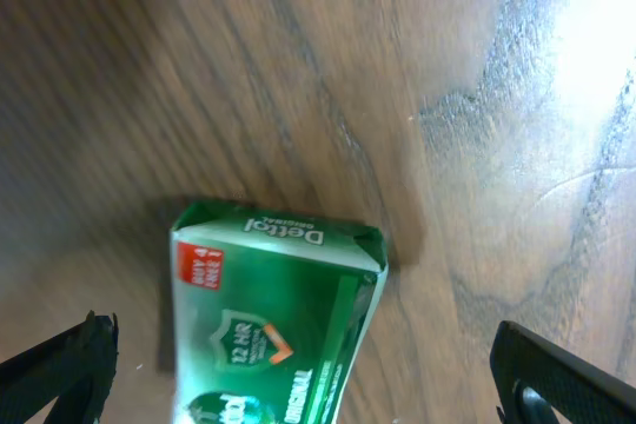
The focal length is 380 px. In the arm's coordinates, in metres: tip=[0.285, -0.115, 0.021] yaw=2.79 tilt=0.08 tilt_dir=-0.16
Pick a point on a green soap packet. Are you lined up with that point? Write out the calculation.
Green soap packet: at (280, 272)
Spot straight below the gripper: (303, 333)
Offset right in the picture ≈ -0.006 m
Offset up in the picture ≈ 0.017 m
Picture right, in the arm's axes = (cos(yaw), sin(yaw)) = (cos(2.79), sin(2.79)) = (-0.939, 0.344)
Picture up, in the arm's axes = (-sin(yaw), cos(yaw)) = (-0.344, -0.939)
Move = offset right * picture right + offset up * picture up = -0.006 * (-0.939, 0.344) + 0.017 * (-0.344, -0.939) = (0.000, -0.018) m
New position = tip + move = (0.285, -0.115) + (0.000, -0.018) = (0.285, -0.133) m
Distance to move = sqrt(0.000^2 + (-0.018)^2) = 0.018 m
Lined up (within 0.02 m)? 0.018 < 0.02, so yes
